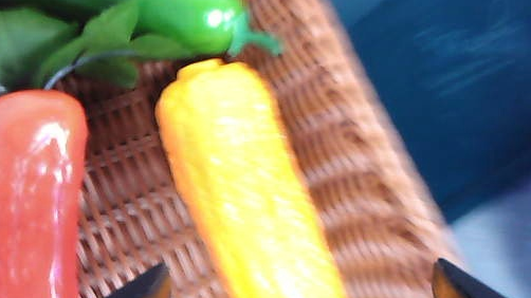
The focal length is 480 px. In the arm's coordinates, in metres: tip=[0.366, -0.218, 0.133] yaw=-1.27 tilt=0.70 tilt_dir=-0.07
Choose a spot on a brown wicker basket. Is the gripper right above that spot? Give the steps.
Brown wicker basket: at (369, 191)
Spot straight below the gripper: (259, 281)
Gap right in the picture ≈ 0.046 m
Gap up in the picture ≈ 0.036 m
Picture right, in the arm's axes = (cos(yaw), sin(yaw)) = (cos(-1.27), sin(-1.27)) = (0.296, -0.955)
Picture up, in the arm's axes = (-sin(yaw), cos(yaw)) = (0.955, 0.296)
Move = gap right × picture right + gap up × picture up = 0.046 × (0.296, -0.955) + 0.036 × (0.955, 0.296) = (0.048, -0.033) m
New position = tip + move = (0.366, -0.218) + (0.048, -0.033) = (0.414, -0.251) m
Length of the move = √(0.048² + (-0.033)²) = 0.058 m
Lined up (within 0.02 m)? 0.058 ≥ 0.02, so no
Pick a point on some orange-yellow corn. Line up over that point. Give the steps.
Orange-yellow corn: at (258, 234)
Spot straight below the gripper: (259, 281)
Gap right in the picture ≈ -0.001 m
Gap up in the picture ≈ 0.017 m
Picture right, in the arm's axes = (cos(yaw), sin(yaw)) = (cos(-1.27), sin(-1.27)) = (0.296, -0.955)
Picture up, in the arm's axes = (-sin(yaw), cos(yaw)) = (0.955, 0.296)
Move = gap right × picture right + gap up × picture up = -0.001 × (0.296, -0.955) + 0.017 × (0.955, 0.296) = (0.016, 0.006) m
New position = tip + move = (0.366, -0.218) + (0.016, 0.006) = (0.382, -0.212) m
Length of the move = √(0.016² + 0.006²) = 0.017 m
Lined up before the move (within 0.02 m)? 0.017 < 0.02, so yes
